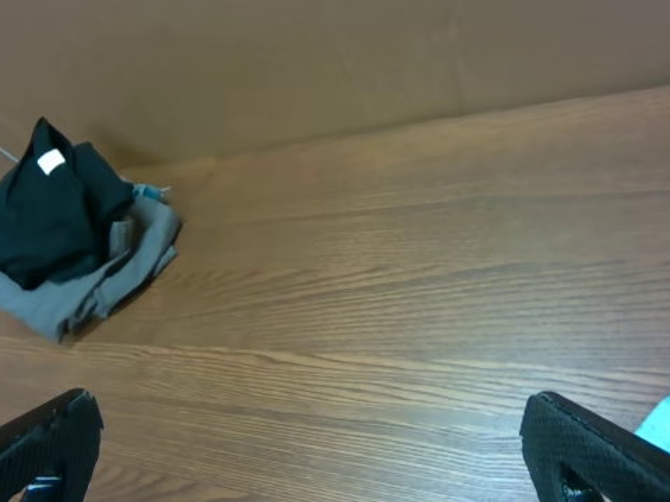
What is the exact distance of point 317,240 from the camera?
0.65 m

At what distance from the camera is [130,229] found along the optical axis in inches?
27.20

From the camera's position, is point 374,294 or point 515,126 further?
point 515,126

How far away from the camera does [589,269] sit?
0.51m

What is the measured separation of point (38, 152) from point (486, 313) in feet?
2.20

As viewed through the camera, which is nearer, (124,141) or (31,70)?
(31,70)

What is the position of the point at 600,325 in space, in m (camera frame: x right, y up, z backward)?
(0.269, -0.076, -0.472)

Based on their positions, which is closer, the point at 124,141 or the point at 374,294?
the point at 374,294

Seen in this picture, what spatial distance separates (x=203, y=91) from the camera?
70.4 centimetres

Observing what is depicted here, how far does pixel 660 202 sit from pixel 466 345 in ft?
0.88

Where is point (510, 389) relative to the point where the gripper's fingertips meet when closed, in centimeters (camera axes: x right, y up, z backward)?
(18.2, -10.6, -37.3)

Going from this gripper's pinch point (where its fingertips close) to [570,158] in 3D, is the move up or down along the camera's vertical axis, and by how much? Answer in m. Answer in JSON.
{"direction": "up", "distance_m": 0.152}

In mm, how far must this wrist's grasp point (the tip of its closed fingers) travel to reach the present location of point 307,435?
449

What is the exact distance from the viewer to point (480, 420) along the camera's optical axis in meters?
0.46

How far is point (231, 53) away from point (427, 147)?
1.032ft

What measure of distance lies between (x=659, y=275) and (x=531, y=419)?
1.585 ft

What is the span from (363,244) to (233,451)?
305 millimetres

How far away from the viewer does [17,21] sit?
24.44 inches

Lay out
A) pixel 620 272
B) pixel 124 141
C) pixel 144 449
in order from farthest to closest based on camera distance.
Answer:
pixel 124 141
pixel 144 449
pixel 620 272

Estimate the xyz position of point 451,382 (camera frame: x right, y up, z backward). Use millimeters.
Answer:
(123, -141, -490)

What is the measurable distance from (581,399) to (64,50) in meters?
0.81

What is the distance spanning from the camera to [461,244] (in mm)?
572

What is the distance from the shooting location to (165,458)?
549 mm

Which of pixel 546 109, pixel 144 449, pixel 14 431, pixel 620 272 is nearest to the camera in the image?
pixel 14 431

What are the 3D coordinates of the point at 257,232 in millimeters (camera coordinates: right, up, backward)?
(-121, 29, -697)

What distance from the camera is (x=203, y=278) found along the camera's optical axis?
2.244 feet

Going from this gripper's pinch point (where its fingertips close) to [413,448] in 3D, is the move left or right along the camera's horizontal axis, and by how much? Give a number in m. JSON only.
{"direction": "right", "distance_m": 0.086}
